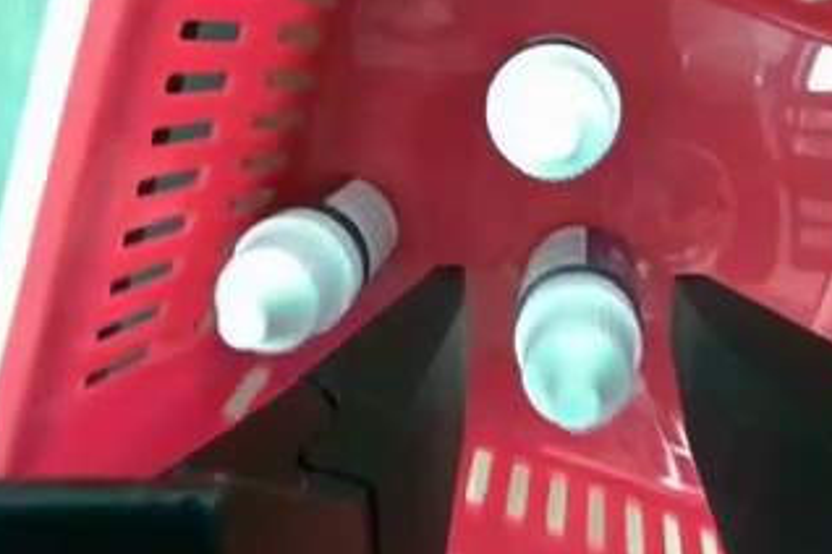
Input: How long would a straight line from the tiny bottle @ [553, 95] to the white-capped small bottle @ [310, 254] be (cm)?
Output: 4.0cm
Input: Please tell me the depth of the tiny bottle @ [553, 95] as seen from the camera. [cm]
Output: 10.4cm
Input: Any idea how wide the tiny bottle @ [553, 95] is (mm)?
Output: 18mm
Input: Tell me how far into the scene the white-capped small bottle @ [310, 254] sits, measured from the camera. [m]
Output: 0.116m
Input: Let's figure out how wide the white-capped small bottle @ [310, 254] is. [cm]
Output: 1.7cm
